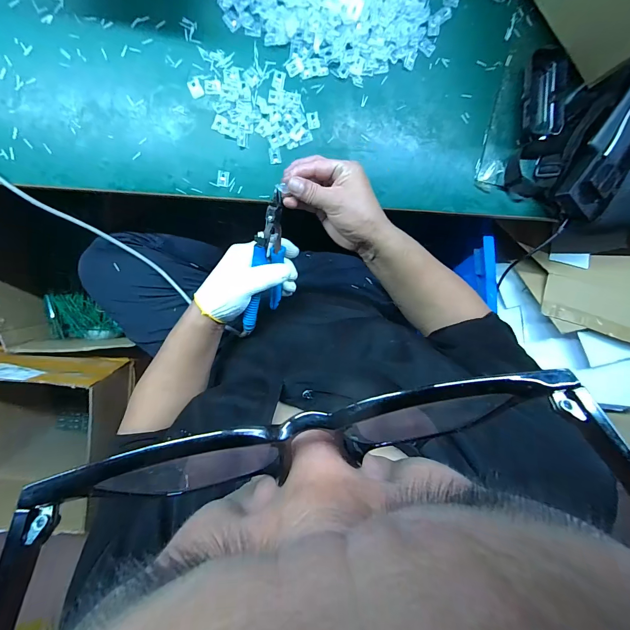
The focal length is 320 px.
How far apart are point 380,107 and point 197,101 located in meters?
0.256

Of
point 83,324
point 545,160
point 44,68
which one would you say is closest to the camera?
point 44,68

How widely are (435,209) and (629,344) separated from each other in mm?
439

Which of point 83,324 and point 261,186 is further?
point 83,324

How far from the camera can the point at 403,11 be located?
423 mm

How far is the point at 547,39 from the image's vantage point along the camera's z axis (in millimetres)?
448

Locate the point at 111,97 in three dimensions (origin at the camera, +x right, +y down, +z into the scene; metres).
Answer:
(-0.272, -0.291, 0.423)

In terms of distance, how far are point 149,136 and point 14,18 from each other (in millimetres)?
203

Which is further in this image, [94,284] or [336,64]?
[94,284]

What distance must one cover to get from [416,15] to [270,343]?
483 mm

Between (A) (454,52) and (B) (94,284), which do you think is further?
(B) (94,284)

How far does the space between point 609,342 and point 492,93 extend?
1.565 ft

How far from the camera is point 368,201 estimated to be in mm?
384

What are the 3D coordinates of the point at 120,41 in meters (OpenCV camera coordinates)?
(-0.255, -0.358, 0.415)

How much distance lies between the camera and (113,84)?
0.421m

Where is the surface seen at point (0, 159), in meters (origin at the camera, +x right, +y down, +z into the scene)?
(-0.419, -0.207, 0.422)

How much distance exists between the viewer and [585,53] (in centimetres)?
41.2

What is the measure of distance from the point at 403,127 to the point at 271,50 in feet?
0.682

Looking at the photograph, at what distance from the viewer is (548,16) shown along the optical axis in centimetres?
42.3

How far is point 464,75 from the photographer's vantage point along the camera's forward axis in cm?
45.6

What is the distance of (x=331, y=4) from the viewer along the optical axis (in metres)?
0.407

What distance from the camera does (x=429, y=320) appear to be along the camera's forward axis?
0.433 m

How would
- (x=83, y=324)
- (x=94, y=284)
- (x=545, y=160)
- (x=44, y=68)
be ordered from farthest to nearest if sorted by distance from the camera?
(x=83, y=324)
(x=94, y=284)
(x=545, y=160)
(x=44, y=68)
